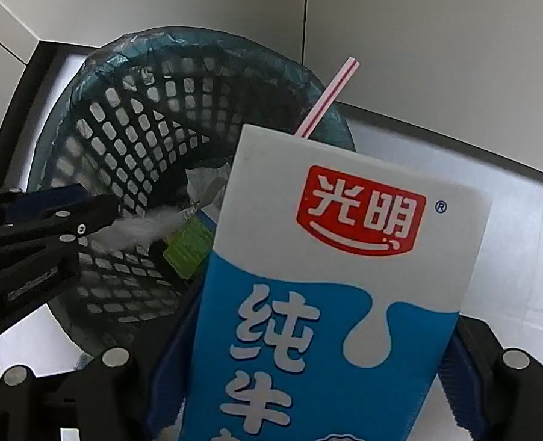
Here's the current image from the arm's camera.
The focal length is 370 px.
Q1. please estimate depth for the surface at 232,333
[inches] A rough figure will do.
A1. around 3 inches

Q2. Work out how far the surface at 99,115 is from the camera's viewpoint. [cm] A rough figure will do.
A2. around 28 centimetres

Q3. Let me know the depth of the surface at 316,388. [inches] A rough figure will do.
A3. around 3 inches

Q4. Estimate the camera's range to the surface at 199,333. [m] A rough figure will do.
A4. around 0.08 metres

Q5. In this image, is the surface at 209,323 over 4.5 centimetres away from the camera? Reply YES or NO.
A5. YES

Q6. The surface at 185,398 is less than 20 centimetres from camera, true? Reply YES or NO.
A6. YES

